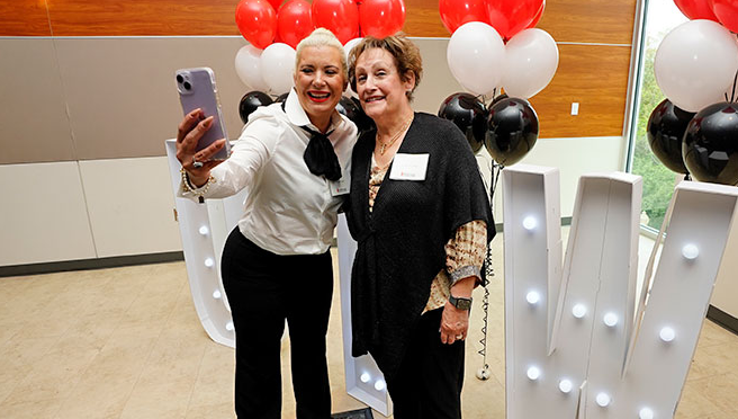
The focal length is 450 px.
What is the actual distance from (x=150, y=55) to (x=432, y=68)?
234 centimetres

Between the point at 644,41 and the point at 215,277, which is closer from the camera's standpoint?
the point at 215,277

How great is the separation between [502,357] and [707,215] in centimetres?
157

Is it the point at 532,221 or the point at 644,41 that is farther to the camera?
the point at 644,41

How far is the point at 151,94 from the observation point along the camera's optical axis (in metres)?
3.77

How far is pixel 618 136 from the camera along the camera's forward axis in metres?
4.47

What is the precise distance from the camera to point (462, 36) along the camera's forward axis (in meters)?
2.03

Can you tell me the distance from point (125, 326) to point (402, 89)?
268cm

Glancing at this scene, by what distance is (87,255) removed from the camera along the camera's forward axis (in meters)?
3.99

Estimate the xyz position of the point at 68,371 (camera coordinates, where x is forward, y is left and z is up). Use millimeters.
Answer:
(2593, 1652, -895)

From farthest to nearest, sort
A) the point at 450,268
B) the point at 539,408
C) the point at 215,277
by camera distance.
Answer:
the point at 215,277, the point at 539,408, the point at 450,268

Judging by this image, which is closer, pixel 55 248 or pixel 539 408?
pixel 539 408

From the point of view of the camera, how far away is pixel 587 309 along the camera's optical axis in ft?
4.63

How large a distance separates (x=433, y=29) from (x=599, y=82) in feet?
5.87

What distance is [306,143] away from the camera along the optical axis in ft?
4.57

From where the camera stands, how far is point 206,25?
3.70 m

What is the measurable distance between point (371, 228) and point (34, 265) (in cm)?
386

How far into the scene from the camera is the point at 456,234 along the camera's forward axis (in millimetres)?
1267

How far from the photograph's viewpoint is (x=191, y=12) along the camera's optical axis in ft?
12.0

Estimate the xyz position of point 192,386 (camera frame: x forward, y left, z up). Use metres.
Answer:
(2.38, 0.90, -0.92)

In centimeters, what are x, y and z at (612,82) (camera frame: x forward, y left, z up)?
(433, -247, 128)

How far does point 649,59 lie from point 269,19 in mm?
3644

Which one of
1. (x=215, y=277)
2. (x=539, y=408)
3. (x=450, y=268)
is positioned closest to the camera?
(x=450, y=268)
